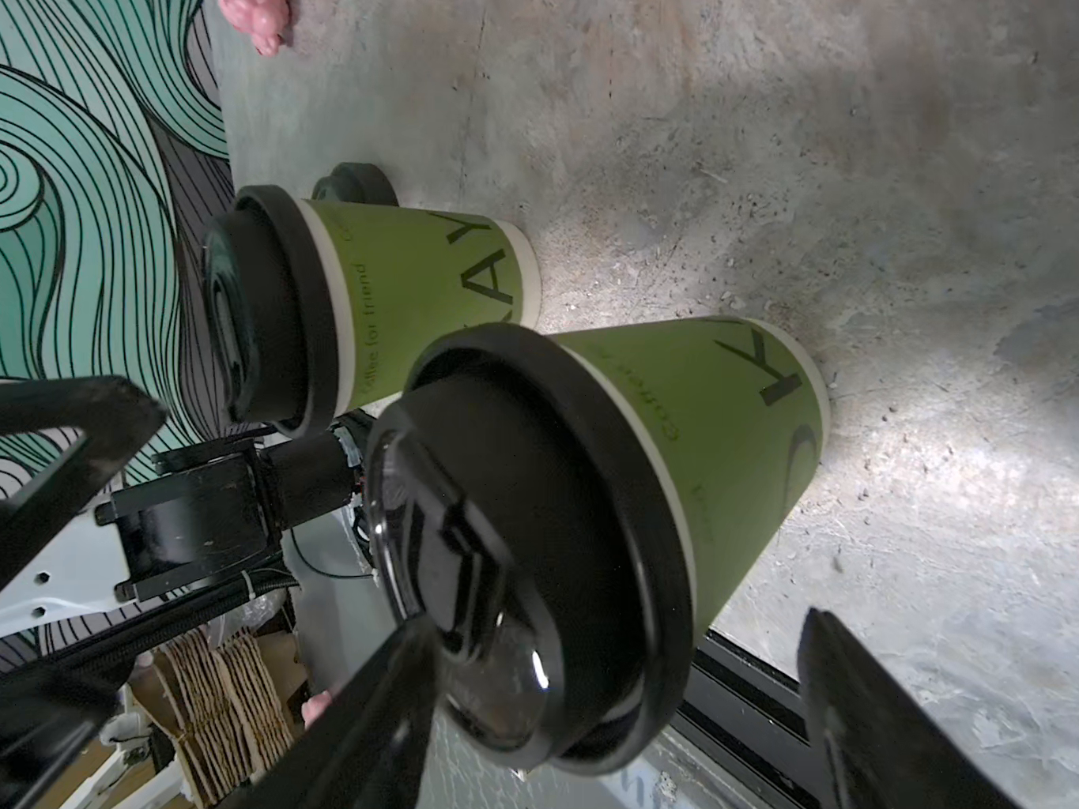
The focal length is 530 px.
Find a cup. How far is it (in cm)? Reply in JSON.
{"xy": [338, 284], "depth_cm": 18.0}
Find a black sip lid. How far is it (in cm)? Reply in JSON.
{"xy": [518, 509], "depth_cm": 8.5}
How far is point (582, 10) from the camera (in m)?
0.21
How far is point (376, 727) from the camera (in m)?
0.07
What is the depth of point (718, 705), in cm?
22.8
